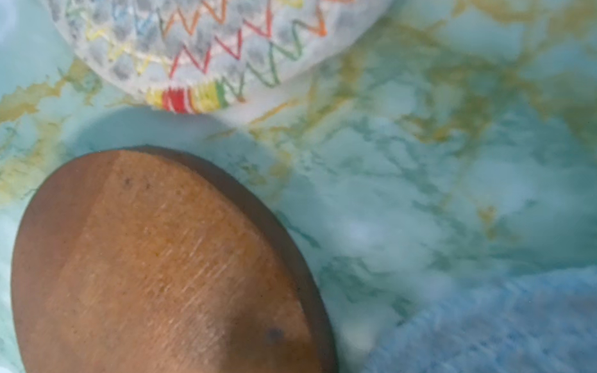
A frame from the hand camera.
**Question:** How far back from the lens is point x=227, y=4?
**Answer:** That's 0.092 m.

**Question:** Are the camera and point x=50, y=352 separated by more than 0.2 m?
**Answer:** No

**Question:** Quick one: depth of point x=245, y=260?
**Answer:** It's 0.093 m away.

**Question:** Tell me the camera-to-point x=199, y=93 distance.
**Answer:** Looks like 0.097 m.

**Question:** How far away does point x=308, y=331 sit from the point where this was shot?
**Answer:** That's 0.091 m.

